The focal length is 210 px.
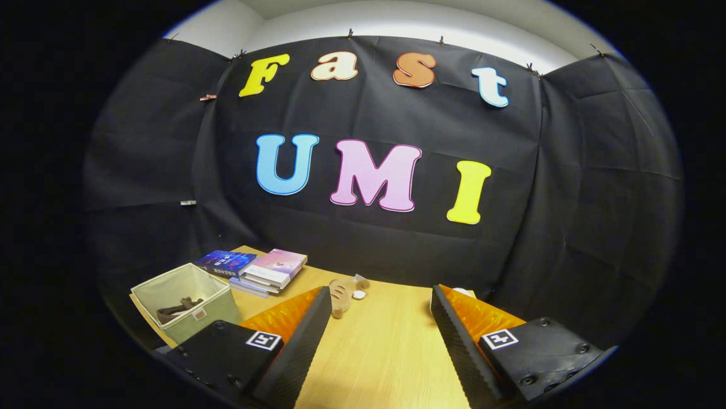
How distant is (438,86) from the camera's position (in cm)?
78.0

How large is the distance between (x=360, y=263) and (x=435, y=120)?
0.828 meters

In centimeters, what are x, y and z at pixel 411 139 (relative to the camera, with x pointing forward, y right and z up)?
(84.4, 20.4, 32.1)

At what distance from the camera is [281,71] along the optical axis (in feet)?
2.830

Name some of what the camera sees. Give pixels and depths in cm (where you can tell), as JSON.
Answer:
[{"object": "desk", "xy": [380, 357], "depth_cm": 38.1}, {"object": "shoe", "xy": [345, 294], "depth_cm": 62.6}, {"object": "storage box", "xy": [186, 300]}]

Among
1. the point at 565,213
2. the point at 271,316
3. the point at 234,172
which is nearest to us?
the point at 271,316

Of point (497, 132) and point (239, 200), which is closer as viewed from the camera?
point (497, 132)

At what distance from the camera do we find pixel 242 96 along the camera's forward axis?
3.018ft

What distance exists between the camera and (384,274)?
3.122ft

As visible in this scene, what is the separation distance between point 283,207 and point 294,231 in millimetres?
147

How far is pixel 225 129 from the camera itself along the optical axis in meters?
0.968

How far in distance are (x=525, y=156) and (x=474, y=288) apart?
0.836 metres

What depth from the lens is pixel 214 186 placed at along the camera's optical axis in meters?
1.048

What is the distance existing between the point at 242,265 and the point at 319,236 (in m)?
0.402

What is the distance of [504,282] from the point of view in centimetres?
85.5

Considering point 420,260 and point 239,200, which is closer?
point 420,260

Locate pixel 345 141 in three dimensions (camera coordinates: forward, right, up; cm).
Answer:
(87.9, -8.1, 31.4)

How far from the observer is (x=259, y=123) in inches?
36.60
